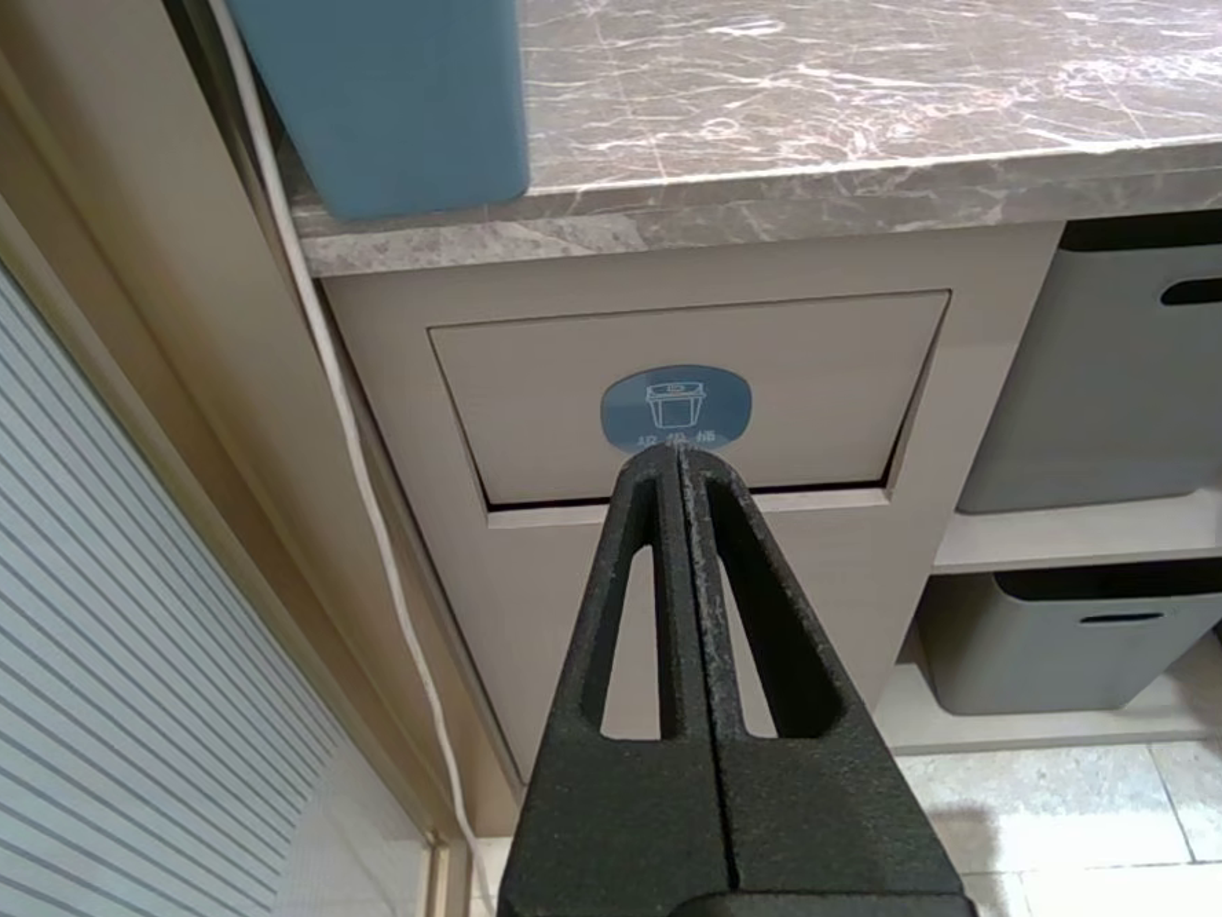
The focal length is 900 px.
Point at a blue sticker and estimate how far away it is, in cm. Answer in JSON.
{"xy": [674, 401], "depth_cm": 59.3}
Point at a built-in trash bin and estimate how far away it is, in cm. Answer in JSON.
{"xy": [1047, 642], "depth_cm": 93.3}
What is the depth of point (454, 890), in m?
1.020
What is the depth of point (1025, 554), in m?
0.776
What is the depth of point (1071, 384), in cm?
64.7
